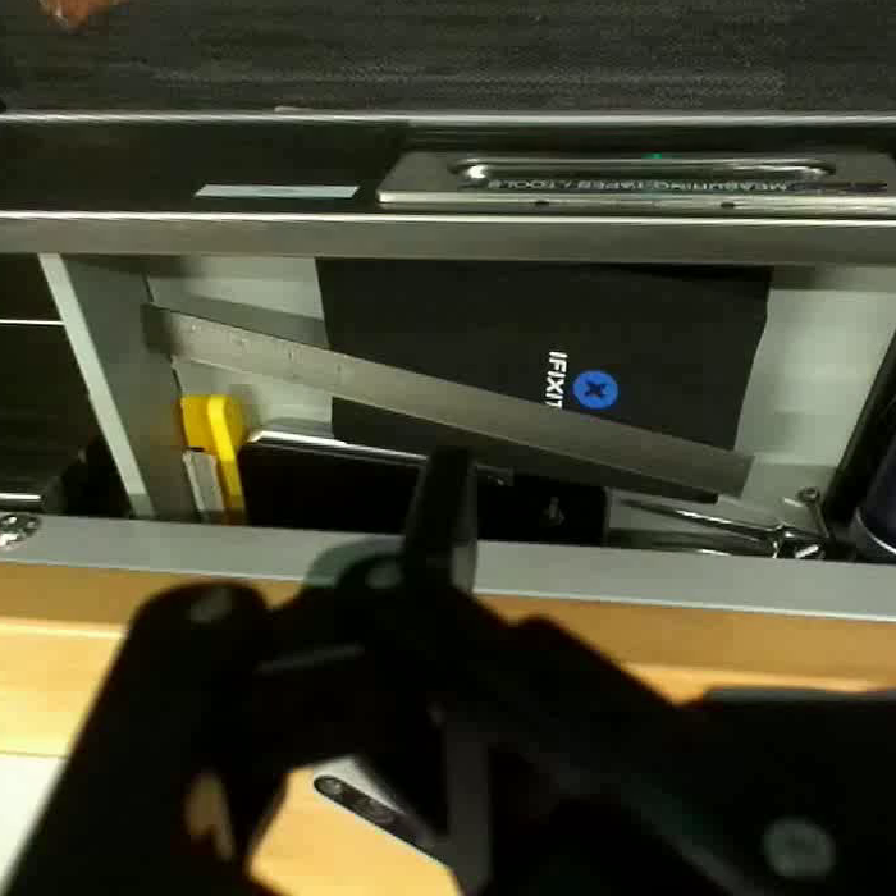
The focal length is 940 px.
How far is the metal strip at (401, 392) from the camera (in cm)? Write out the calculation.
Real size ≈ 31.3 cm
Edge pixels: (147, 328), (746, 479)
Size in the image = √((746 − 147)² + (479 − 328)²) = 618 px
Distance from the camera = focal length × real size / size in the image = 940 × 31.3 / 618 = 47.6 cm
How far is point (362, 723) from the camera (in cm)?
11.6
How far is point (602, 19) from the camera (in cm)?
106.2
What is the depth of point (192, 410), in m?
0.509
